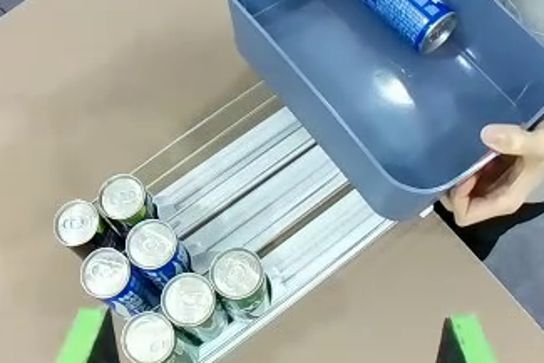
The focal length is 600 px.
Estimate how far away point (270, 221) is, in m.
0.73
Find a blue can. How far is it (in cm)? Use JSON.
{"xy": [158, 253], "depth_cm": 57.8}
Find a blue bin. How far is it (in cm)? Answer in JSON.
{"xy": [395, 114], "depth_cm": 55.9}
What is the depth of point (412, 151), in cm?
54.3
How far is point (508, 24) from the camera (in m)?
0.51
